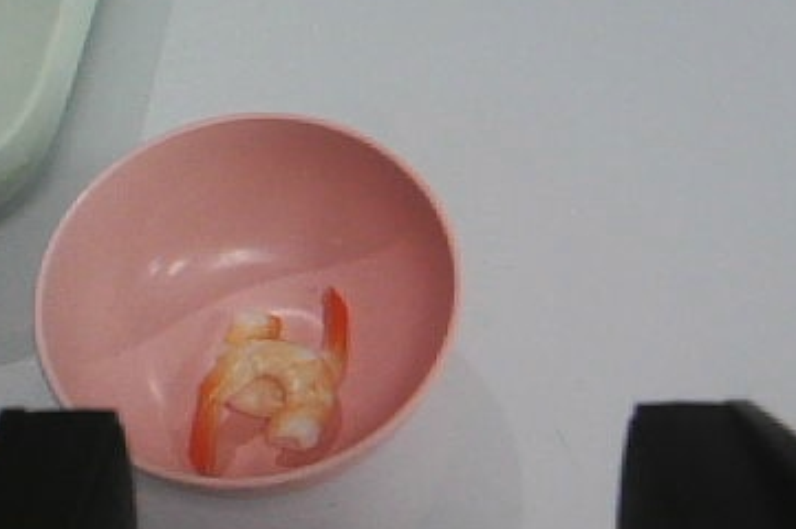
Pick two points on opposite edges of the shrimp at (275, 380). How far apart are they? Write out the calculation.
Physical size ≈ 5.2 cm
Opposite edges: (198, 401), (347, 362)
Size in the image = √((347 - 198)² + (401 - 362)²) = 154 px
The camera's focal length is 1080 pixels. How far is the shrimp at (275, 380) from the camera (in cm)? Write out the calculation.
Distance from the camera = focal length · physical size / size in the image = 1080 · 5.2 / 154 = 36.5 cm
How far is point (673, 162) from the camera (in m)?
0.438
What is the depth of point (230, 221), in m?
0.394
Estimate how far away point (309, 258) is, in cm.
39.7
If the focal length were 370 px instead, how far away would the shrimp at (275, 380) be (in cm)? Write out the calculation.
Distance from the camera = focal length · physical size / size in the image = 370 · 5.2 / 154 = 12.5 cm
